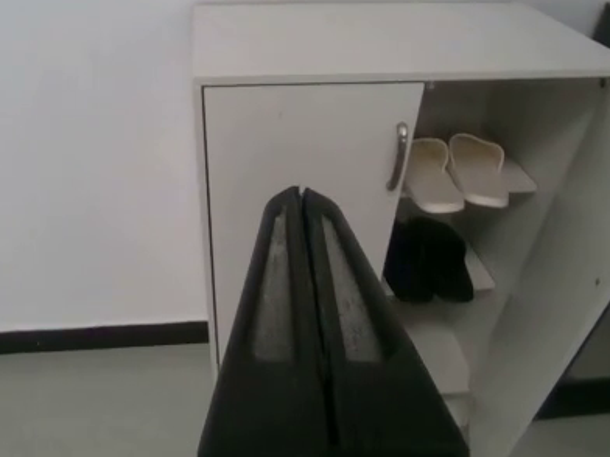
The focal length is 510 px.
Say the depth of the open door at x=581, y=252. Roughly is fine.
Approximately 789 millimetres.
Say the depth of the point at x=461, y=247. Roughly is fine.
Approximately 1047 millimetres.
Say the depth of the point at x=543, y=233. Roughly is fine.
Approximately 863 millimetres.
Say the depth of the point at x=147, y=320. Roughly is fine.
Approximately 1222 millimetres.
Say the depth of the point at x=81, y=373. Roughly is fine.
Approximately 1177 millimetres.
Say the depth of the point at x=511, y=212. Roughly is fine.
Approximately 950 millimetres.
